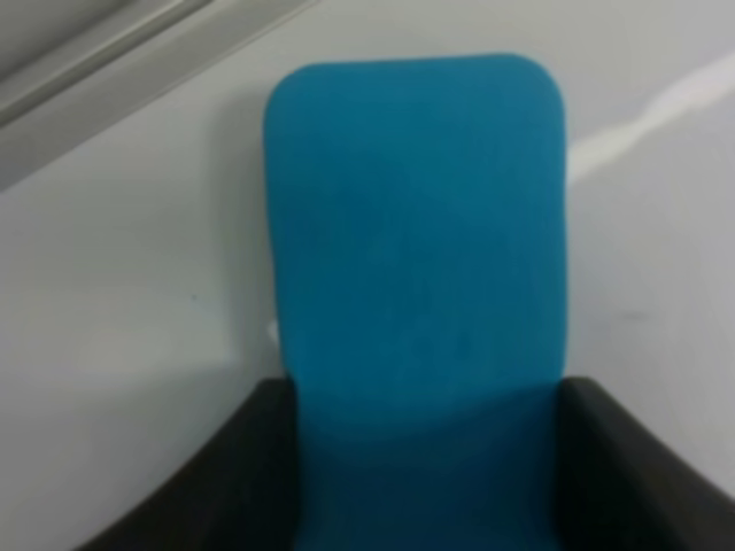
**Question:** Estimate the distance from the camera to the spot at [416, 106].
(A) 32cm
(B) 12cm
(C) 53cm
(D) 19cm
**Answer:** (B)

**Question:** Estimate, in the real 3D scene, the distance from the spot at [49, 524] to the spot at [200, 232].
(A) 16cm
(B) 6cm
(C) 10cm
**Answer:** (B)

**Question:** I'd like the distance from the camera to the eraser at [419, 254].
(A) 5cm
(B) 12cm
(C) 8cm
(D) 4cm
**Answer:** (B)

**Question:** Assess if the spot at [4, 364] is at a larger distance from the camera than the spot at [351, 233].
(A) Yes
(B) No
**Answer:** (A)

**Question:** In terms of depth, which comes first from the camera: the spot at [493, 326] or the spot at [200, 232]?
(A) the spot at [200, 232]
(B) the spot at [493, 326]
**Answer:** (B)

